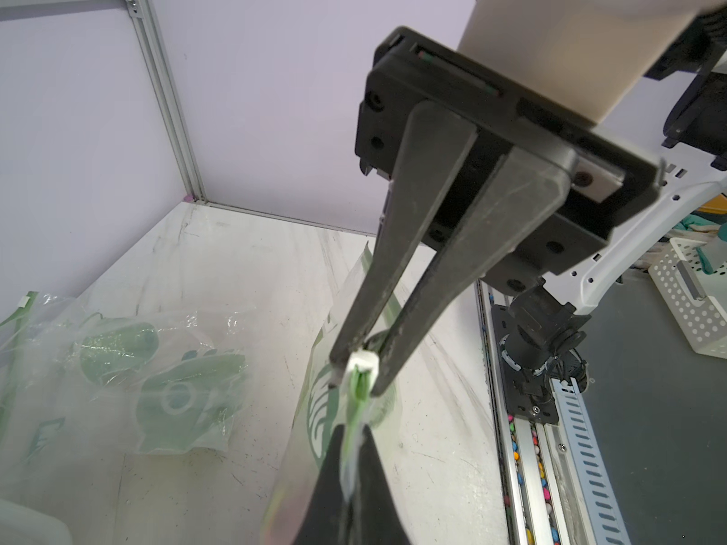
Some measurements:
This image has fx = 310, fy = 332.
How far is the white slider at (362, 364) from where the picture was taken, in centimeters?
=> 9.3
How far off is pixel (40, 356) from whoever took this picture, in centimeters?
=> 44.4
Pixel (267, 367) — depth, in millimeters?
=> 472
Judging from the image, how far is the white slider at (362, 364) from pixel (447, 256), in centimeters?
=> 4.1
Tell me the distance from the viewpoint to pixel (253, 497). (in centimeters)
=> 35.9
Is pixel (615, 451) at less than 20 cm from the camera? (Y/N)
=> N.
